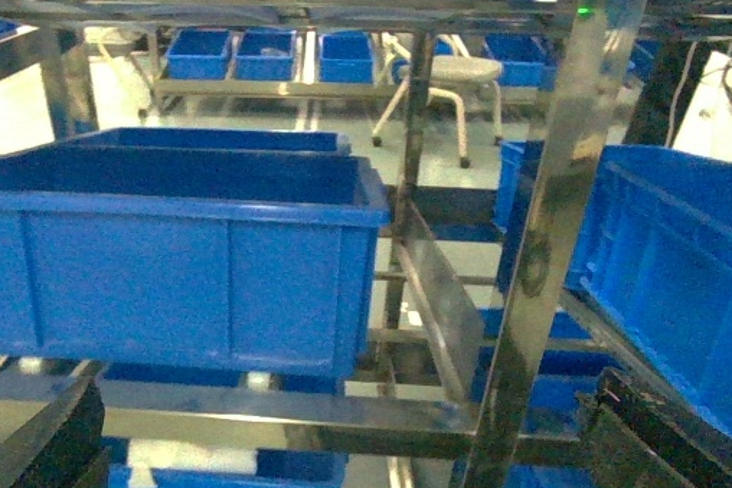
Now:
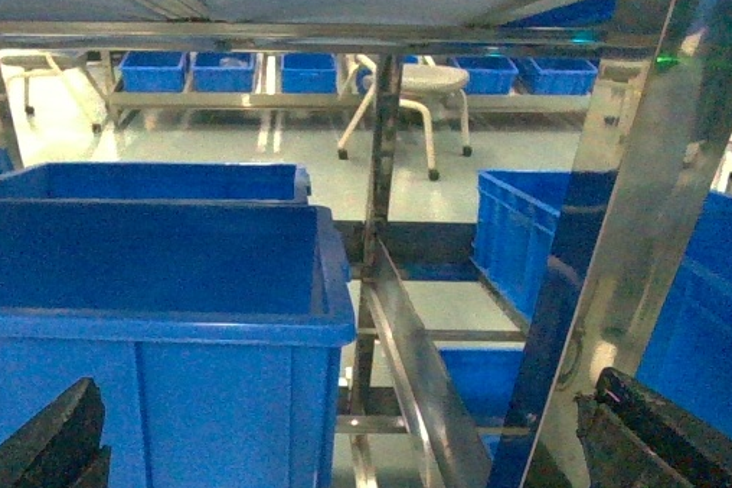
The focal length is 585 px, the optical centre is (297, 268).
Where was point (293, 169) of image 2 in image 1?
[334, 135]
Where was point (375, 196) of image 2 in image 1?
[406, 167]
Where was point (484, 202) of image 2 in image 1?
[505, 168]
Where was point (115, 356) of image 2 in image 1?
[212, 231]
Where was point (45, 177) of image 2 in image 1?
[119, 137]
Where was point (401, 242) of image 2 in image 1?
[429, 205]
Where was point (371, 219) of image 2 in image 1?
[401, 185]
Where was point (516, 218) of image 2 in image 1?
hidden
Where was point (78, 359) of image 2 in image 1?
[185, 233]
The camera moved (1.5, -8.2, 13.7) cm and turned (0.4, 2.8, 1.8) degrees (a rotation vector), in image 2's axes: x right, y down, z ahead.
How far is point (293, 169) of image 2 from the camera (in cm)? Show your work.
Same point in image 1: (334, 135)
Lens distortion: small
Without the rotation = (334, 135) rotated by (-0.4, -2.8, -1.8) degrees = (301, 139)
Parallax in y = 139 − 169 = -30 px
Pixels from centre = 139 − 268 = -129 px
Depth = (focal length × move down − pixels from centre × move ahead) / parallax = (585 × (-8.2) − (-129) × 13.7) / (-30) = (-4797 − (-1767.3)) / (-30) = -3029.7 / (-30) = 101.0 cm
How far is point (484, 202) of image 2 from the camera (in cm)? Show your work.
Same point in image 1: (505, 168)
Lens distortion: small
Without the rotation = (505, 168) rotated by (-0.4, -2.8, -1.8) degrees = (470, 168)
Parallax in y = 168 − 202 = -34 px
Pixels from centre = 168 − 268 = -100 px
Depth = (focal length × move down − pixels from centre × move ahead) / parallax = (585 × (-8.2) − (-100) × 13.7) / (-34) = (-4797 − (-1370)) / (-34) = -3427 / (-34) = 100.8 cm
